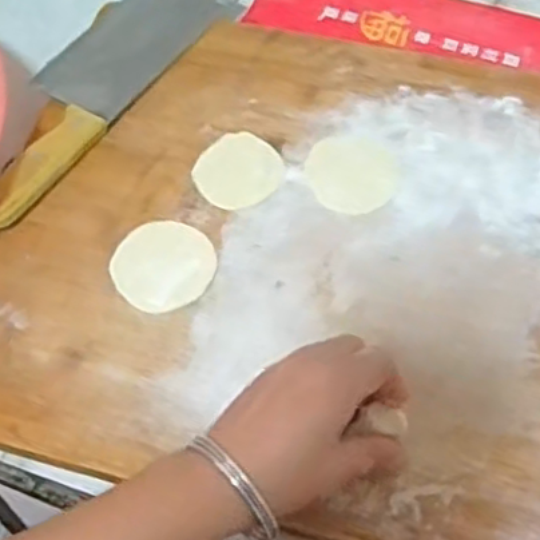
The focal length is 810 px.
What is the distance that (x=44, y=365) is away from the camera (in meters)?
0.487

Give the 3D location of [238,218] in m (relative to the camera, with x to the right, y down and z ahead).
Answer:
(-0.021, -0.034, 0.539)

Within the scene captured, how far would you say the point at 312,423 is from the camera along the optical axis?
401 millimetres

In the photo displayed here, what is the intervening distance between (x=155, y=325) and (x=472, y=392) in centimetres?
19.1

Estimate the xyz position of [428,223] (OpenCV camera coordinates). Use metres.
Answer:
(0.102, -0.030, 0.536)

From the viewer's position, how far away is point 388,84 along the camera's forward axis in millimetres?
604

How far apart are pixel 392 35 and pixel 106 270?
31.8 cm

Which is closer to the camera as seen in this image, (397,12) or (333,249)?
(333,249)

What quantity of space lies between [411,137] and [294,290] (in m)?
0.147

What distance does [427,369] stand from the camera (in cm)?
48.6

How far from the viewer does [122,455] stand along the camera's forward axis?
0.456 meters

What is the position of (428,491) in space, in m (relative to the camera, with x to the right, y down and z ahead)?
(0.085, 0.119, 0.450)

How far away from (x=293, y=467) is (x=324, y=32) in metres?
0.398

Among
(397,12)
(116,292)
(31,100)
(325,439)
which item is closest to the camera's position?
(325,439)

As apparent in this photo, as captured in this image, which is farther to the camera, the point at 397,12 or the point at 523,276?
the point at 397,12

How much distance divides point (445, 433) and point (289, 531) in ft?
0.337

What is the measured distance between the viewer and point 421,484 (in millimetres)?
452

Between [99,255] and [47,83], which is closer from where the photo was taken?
[99,255]

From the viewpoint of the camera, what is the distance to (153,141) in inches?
22.61

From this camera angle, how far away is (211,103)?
595mm

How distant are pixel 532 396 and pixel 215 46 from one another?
13.54 inches

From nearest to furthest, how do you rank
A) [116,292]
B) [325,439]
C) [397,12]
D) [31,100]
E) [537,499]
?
[325,439], [537,499], [116,292], [31,100], [397,12]

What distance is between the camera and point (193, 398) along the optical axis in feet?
1.567
